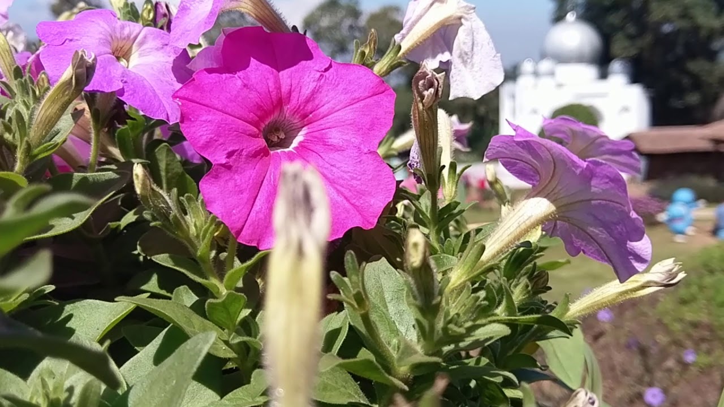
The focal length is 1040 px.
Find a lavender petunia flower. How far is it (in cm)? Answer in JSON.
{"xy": [576, 201], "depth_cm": 35.6}
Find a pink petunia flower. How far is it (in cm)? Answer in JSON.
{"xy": [287, 129], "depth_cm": 35.4}
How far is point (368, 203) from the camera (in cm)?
34.9
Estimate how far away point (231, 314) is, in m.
0.347
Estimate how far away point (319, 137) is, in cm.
35.2
